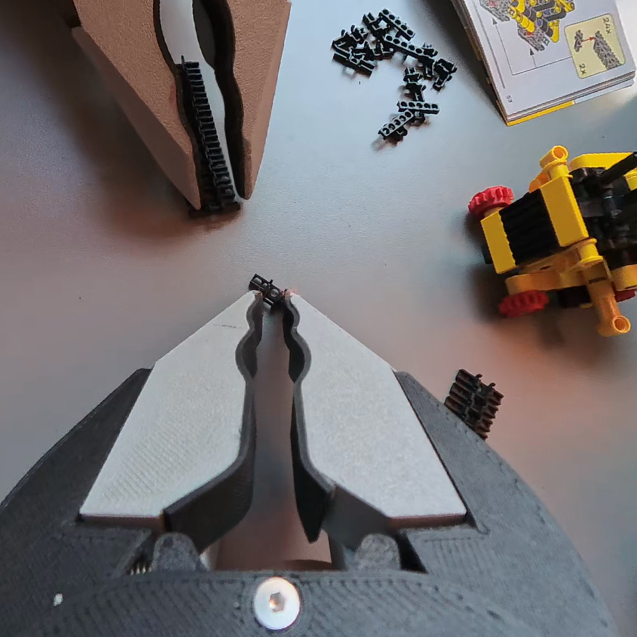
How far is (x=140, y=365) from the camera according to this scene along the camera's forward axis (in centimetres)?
13.5

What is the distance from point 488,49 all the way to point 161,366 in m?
0.231

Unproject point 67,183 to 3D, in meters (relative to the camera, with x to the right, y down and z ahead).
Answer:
(-0.099, -0.053, 0.146)

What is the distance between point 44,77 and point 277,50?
0.337ft

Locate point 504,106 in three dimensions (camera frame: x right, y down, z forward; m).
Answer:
(0.093, -0.108, 0.219)

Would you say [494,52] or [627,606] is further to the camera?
[494,52]

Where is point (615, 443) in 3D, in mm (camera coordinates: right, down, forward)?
(126, 55, 183)

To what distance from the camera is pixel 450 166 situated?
7.98 inches

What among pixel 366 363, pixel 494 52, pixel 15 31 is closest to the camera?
pixel 366 363

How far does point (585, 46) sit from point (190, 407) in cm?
29.1

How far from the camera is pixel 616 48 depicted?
0.251 meters

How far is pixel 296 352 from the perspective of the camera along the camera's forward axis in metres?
0.109

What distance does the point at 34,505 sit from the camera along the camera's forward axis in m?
0.059

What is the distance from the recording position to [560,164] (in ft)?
0.516

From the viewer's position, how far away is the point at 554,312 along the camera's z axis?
195 mm

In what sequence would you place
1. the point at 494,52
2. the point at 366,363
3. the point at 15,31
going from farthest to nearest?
1. the point at 494,52
2. the point at 15,31
3. the point at 366,363

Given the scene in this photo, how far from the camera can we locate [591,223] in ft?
0.502

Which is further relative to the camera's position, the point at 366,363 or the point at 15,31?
the point at 15,31

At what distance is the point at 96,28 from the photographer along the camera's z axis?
4.20 inches

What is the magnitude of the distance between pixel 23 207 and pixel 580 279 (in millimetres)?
230

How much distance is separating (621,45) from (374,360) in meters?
0.273

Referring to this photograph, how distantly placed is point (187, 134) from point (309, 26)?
0.381ft

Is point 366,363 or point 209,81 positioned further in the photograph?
point 209,81
